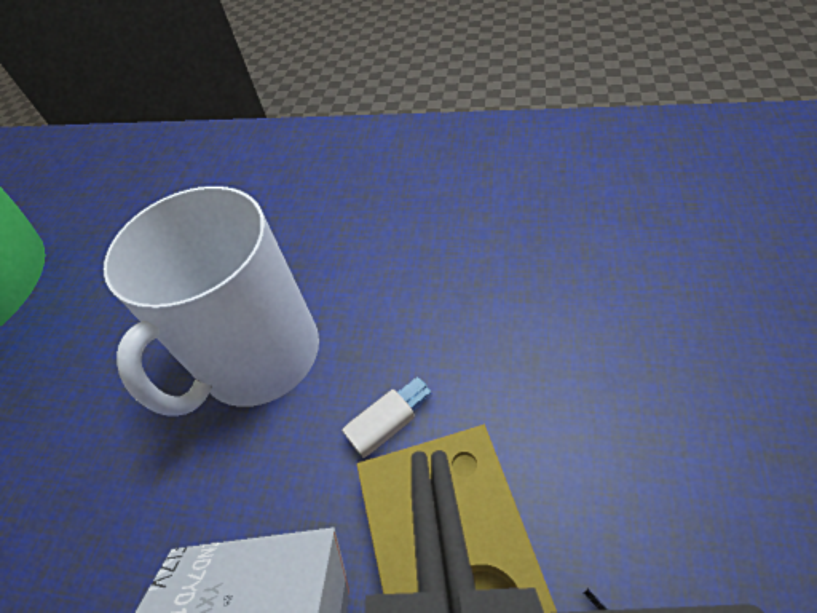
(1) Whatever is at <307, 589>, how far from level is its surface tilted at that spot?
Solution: About 35 deg.
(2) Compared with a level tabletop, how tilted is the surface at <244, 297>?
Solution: About 90 deg.
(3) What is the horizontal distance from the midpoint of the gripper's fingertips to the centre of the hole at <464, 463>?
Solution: About 35 mm.
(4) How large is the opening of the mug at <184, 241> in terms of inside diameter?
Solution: About 75 mm.
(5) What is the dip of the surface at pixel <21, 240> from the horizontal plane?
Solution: About 85 deg.
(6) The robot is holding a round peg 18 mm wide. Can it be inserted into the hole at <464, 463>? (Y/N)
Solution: N.
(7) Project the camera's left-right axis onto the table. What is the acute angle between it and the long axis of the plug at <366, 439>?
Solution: About 39 deg.
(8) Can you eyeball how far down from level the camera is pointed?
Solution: About 53 deg.
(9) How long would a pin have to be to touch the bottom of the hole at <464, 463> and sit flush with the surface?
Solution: About 5 mm.
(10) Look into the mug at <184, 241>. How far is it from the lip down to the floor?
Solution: About 96 mm.
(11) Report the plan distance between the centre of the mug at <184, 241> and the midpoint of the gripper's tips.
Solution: About 165 mm.
